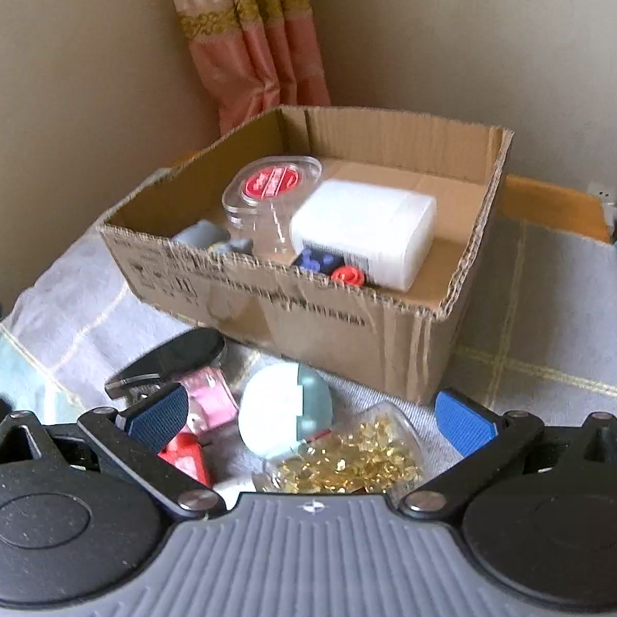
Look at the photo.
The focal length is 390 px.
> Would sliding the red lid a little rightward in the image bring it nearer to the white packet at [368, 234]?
yes
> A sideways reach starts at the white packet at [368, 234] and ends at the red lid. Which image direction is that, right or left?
left
